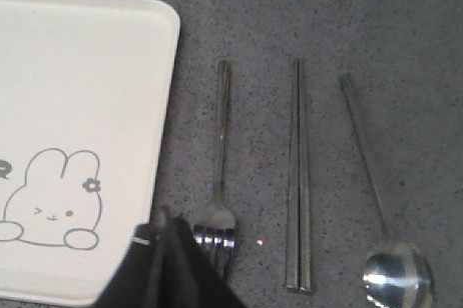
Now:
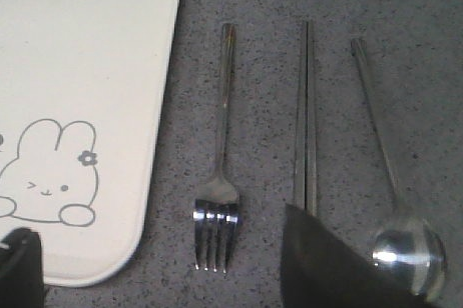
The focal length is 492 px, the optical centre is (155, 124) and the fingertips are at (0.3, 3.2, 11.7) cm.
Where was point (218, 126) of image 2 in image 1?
[215, 155]
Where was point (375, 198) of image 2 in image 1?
[365, 223]
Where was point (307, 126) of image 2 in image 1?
[299, 156]
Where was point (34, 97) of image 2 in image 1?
[41, 128]
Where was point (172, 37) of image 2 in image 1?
[172, 73]
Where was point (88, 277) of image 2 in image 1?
[91, 298]
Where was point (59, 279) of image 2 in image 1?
[64, 300]
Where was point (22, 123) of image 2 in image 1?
[29, 152]
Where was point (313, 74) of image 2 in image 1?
[304, 107]
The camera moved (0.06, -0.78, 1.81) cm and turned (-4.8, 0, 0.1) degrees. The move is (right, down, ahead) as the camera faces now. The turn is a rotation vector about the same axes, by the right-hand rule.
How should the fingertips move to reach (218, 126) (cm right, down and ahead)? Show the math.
Same point in image 1: (215, 155)
Lens distortion: small
With the camera's turn undone = (215, 155) rotated by (4.8, 0, -0.1) degrees = (215, 114)
Shift in y = 114 - 126 = -12 px
Pixels from centre = 114 - 124 = -10 px
Depth = (focal length * move down - pixels from centre * move ahead) / shift = (492 * (-0.78) - (-10) * 1.81) / (-12) = (-383.76 - (-18.1)) / (-12) = -365.66 / (-12) = 30.5 cm
Right of the camera = (x - centre x) * depth / focal length = (218 - 155) * 30.5 / 492 = 3.9 cm
Down from the camera = (y - centre y) * depth / focal length = (126 - 124) * 30.5 / 492 = 0.1 cm
Offset = (right, down, depth) - fingertips = (3.9, 0.1, 30.5) - (0.3, 3.2, 11.7) = (3.6, -3.1, 18.8) cm
Between the fingers? no
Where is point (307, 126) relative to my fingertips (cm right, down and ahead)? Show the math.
Same point in image 1: (299, 156)
Lens distortion: small, but the shift is too small to rely on once the turn is undone
Estimated depth ≈ 31.2 cm
Right of the camera = (x - centre x) * depth / focal length = (307 - 155) * 31.2 / 492 = 9.6 cm
Down from the camera = (y - centre y) * depth / focal length = (126 - 124) * 31.2 / 492 = 0.1 cm
Offset = (right, down, depth) - fingertips = (9.6, 0.1, 31.2) - (0.3, 3.2, 11.7) = (9.3, -3.1, 19.5) cm
Between the fingers? no
